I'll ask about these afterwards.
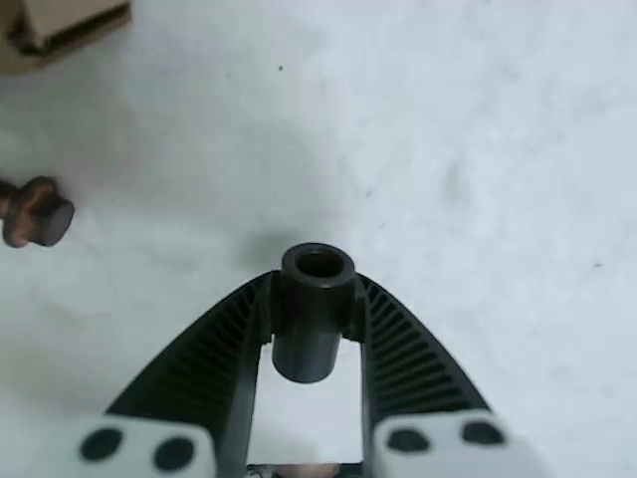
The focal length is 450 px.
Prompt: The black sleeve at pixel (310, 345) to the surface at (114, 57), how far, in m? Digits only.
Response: 0.084

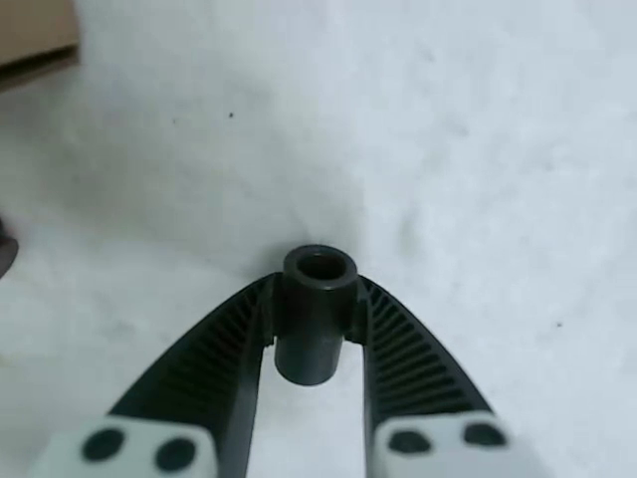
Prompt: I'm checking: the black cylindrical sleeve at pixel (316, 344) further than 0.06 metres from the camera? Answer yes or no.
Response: Yes

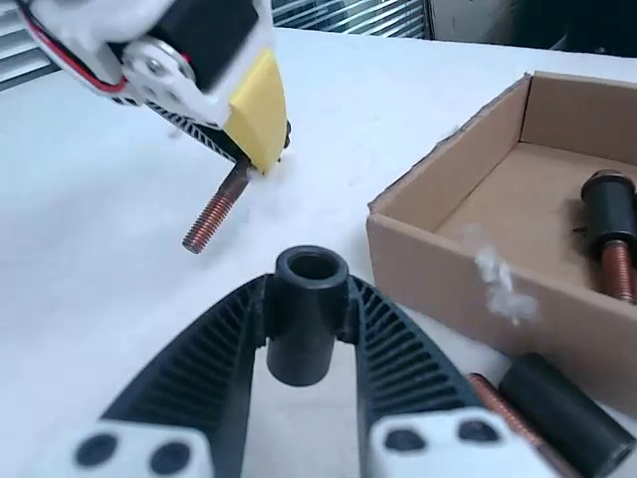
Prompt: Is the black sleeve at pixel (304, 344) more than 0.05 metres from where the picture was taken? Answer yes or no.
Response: Yes

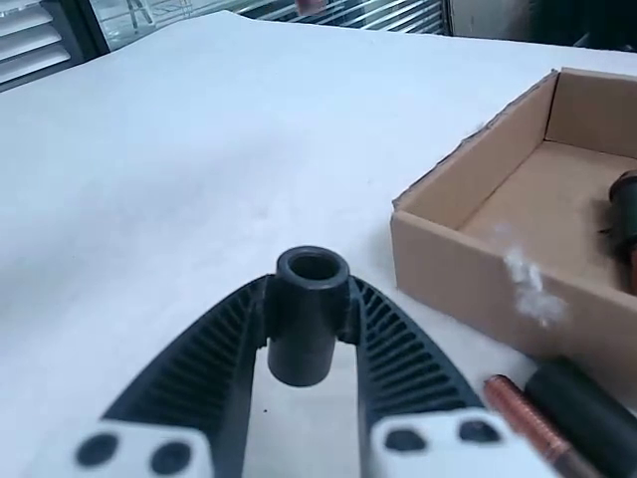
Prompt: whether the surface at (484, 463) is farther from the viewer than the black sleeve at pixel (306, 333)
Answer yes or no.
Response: No

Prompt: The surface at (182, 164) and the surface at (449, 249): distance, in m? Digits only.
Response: 0.244

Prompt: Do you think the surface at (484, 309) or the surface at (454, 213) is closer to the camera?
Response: surface at (484, 309)

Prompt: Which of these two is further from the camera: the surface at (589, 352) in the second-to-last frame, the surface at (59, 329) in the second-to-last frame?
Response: surface at (59, 329) in the second-to-last frame

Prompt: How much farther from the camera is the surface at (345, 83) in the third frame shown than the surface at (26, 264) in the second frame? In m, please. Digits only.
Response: 0.304

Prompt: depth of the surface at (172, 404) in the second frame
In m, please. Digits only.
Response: 0.085

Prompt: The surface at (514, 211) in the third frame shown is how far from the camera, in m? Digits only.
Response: 0.229

